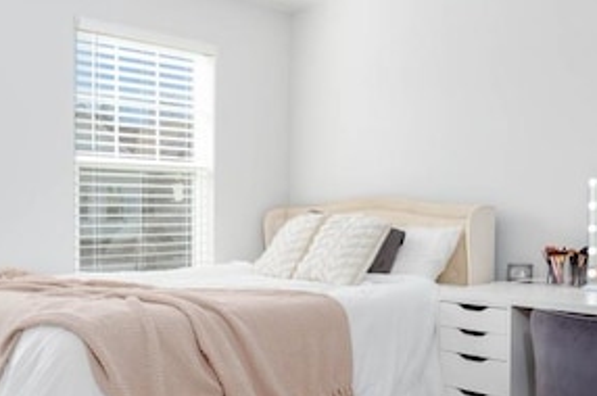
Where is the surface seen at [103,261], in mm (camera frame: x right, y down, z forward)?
(-1102, 365, 3913)

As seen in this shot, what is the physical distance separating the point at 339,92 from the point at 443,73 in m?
0.81

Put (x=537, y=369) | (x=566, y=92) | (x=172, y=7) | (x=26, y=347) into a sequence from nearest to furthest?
(x=26, y=347)
(x=537, y=369)
(x=566, y=92)
(x=172, y=7)

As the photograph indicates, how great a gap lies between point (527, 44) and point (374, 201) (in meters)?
1.11

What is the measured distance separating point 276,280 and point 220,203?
44.7 inches

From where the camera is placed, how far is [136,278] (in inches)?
133

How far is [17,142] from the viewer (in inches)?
140

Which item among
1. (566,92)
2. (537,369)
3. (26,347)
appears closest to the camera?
(26,347)

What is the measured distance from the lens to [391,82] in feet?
13.4

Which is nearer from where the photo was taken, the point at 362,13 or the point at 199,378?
the point at 199,378

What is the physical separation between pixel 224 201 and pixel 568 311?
96.4 inches

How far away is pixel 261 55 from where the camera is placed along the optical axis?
4629 millimetres

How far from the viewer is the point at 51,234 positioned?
144 inches

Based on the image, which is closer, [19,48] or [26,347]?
[26,347]

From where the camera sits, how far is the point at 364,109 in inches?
167

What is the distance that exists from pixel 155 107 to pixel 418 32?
157 centimetres

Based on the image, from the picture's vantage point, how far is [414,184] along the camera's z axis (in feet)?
12.8

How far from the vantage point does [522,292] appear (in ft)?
9.43

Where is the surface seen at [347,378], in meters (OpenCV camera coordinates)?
(0.18, 0.68, 2.58)

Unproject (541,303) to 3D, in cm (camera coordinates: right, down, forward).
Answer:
(90, 39, 257)

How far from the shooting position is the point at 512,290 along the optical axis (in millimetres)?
2950

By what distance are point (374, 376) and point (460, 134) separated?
5.04 feet

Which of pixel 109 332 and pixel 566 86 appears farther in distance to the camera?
pixel 566 86
